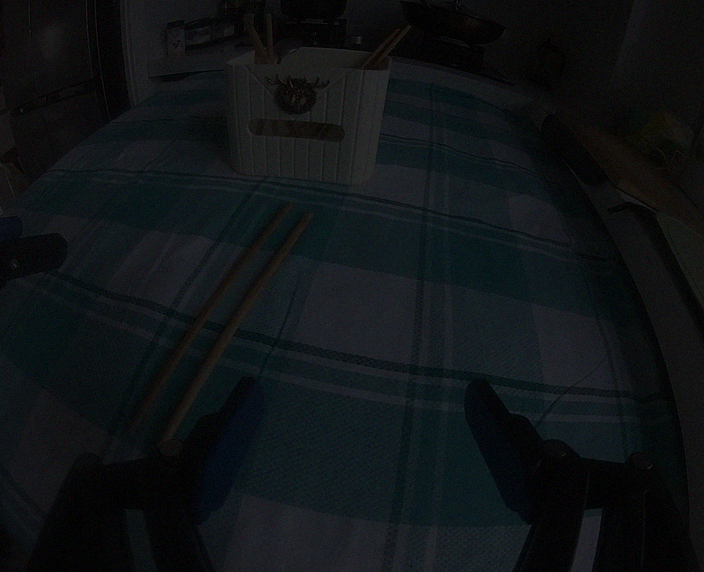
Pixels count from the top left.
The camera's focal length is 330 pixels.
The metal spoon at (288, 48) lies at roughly 31 centimeters from the camera.
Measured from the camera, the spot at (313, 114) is 27 centimeters away.
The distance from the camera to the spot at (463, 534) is 13 centimeters.
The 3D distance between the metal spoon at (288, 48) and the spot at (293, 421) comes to 39 centimeters.
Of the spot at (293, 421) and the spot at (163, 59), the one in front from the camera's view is the spot at (293, 421).
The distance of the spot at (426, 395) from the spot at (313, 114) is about 25 centimeters.
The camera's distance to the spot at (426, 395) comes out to 19 centimeters.
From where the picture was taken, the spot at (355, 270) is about 25 centimeters away.
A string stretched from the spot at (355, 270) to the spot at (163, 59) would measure 91 centimeters.
